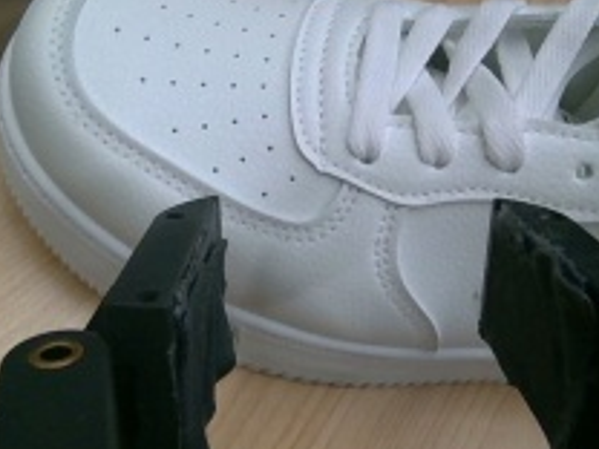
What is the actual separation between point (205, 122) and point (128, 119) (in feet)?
0.059

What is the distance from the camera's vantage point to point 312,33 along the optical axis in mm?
156

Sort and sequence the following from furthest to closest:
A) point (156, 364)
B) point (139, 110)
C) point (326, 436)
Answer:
point (326, 436), point (139, 110), point (156, 364)

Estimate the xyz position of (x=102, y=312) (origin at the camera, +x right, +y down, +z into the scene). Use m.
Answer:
(-0.024, 0.010, 0.074)

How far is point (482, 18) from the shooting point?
153 millimetres

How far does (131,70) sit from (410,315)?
0.298 feet

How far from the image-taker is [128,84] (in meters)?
0.149

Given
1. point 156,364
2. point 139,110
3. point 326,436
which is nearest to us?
point 156,364

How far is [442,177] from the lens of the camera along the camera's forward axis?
0.144 metres

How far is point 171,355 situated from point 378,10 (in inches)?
4.55

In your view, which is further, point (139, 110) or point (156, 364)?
point (139, 110)

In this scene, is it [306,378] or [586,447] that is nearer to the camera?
[586,447]

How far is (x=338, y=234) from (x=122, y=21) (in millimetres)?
75

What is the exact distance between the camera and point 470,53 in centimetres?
15.1

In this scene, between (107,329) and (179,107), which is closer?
(107,329)

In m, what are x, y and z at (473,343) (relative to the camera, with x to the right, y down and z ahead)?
(0.045, 0.031, 0.163)

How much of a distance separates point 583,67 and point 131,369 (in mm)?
138

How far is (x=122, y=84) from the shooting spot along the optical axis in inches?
5.85

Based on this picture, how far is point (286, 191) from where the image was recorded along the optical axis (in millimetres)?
147

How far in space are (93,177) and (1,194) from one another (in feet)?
0.172

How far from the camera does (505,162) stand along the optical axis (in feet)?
0.461

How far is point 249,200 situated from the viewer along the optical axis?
0.147m

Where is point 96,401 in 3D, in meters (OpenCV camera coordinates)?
(-0.021, 0.018, 0.063)
